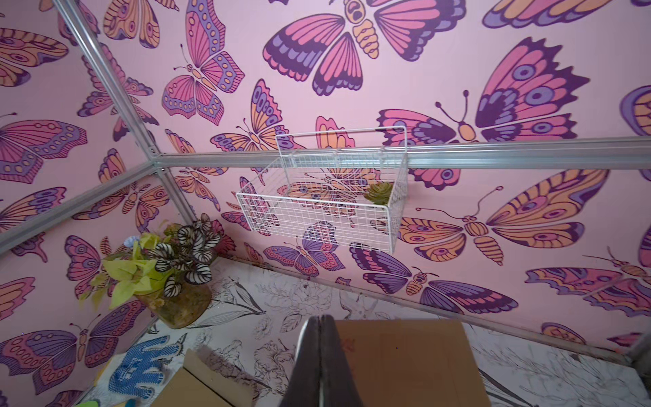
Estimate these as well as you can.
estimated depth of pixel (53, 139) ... 56.2 cm.
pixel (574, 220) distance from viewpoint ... 37.4 cm.
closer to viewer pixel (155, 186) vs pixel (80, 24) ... Pixel (80, 24).
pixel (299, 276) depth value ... 77.0 cm.
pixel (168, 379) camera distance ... 56.8 cm.
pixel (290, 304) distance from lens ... 67.2 cm.
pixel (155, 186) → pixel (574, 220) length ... 105.1 cm.
